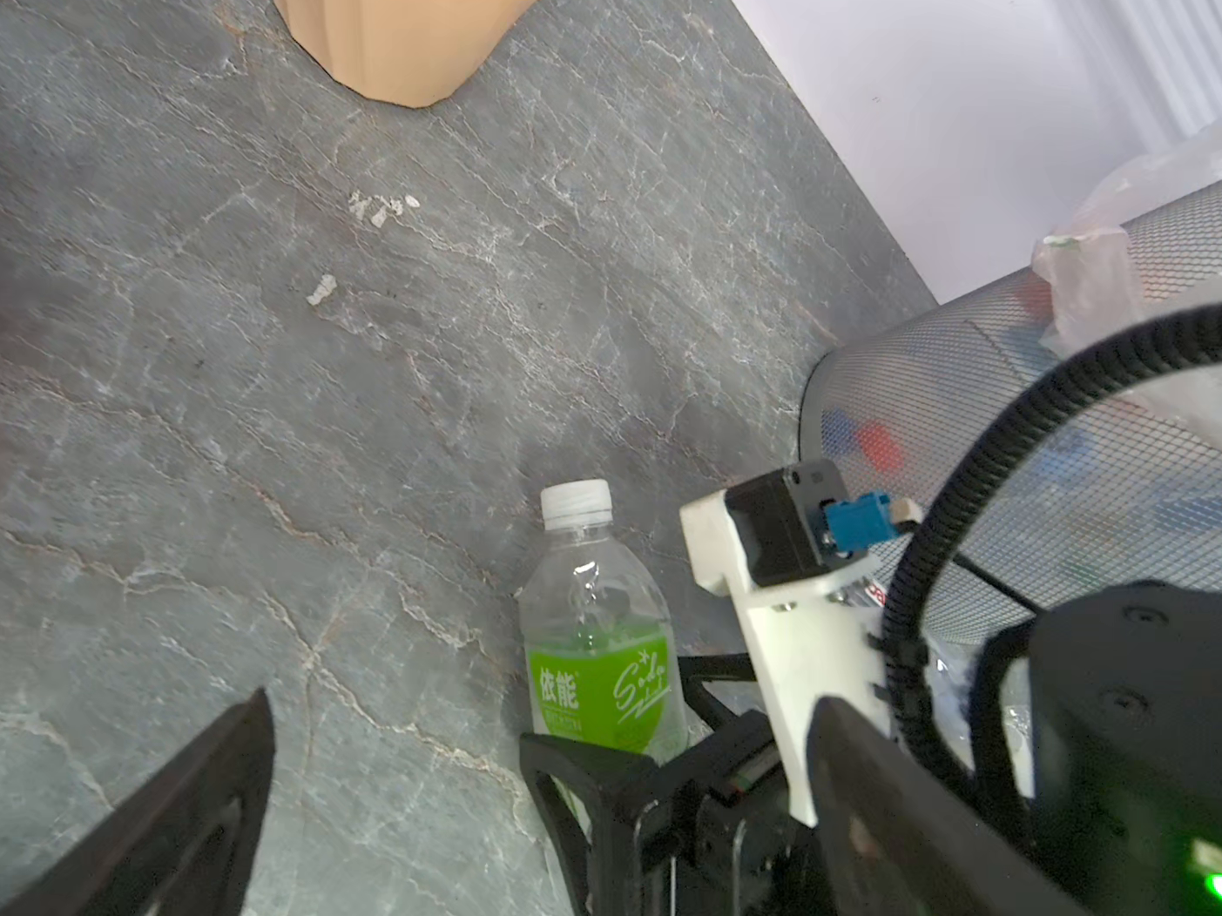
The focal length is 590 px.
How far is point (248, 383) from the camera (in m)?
0.244
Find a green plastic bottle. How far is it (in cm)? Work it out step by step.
Pixel: (592, 605)
Opposite edges: (522, 634), (668, 615)
Size in pixels = √((668 − 522)² + (634 − 615)²) = 147 px
Physical size ≈ 6.4 cm
Distance from the camera = focal length × physical size / size in pixels = 590 × 6.4 / 147 = 25.7 cm
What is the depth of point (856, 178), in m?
0.578
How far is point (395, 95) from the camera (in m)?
0.298
